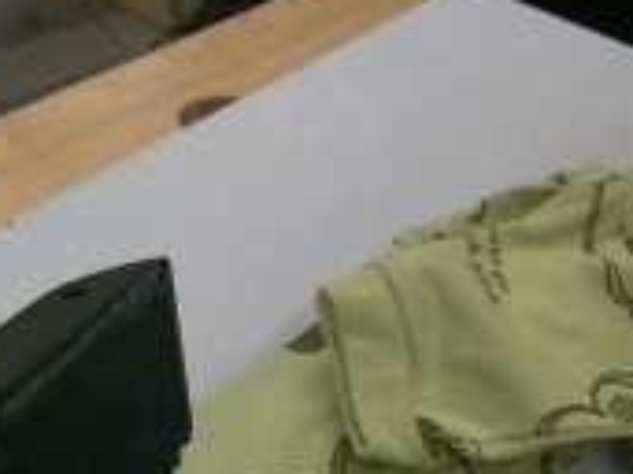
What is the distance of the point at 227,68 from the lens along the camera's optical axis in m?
0.56

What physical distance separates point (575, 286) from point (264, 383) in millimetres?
117

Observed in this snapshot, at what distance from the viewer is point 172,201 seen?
1.358ft

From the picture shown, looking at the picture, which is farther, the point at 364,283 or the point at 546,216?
the point at 546,216

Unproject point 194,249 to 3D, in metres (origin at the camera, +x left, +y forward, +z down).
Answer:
(0.053, 0.387, 0.006)

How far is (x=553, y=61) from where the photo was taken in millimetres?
539

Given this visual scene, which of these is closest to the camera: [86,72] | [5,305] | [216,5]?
[5,305]

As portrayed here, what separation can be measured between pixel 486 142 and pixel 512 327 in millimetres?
211

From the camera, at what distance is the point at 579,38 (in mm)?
566

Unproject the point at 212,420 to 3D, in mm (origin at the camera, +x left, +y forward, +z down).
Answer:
(33, 282, 62)

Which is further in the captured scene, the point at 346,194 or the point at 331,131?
the point at 331,131

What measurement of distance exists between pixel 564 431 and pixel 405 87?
0.993 feet

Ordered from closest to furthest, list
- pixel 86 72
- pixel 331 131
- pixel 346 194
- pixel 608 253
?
pixel 608 253
pixel 346 194
pixel 331 131
pixel 86 72

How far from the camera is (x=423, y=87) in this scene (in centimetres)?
50.7

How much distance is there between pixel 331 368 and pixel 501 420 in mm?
67

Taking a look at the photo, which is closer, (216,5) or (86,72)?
(216,5)

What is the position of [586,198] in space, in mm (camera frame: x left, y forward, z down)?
(-107, 308, -16)

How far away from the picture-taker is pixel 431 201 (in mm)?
417

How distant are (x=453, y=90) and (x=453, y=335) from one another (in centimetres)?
26.8

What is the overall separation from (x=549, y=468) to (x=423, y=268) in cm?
9.0

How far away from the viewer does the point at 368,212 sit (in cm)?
41.0

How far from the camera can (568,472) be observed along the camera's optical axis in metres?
0.29

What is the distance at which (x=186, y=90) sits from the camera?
53.4cm
